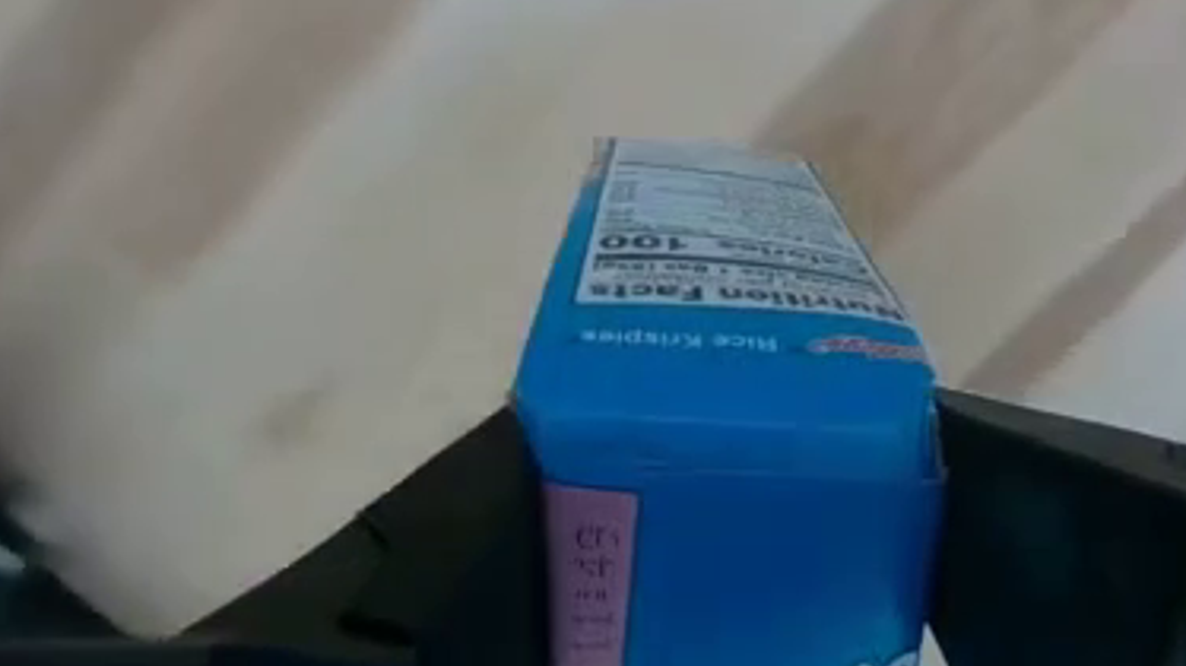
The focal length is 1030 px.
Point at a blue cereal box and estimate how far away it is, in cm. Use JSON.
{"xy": [727, 382], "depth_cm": 9.1}
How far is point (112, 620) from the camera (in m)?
0.319
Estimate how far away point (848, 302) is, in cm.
10.8
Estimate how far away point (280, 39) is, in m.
0.273
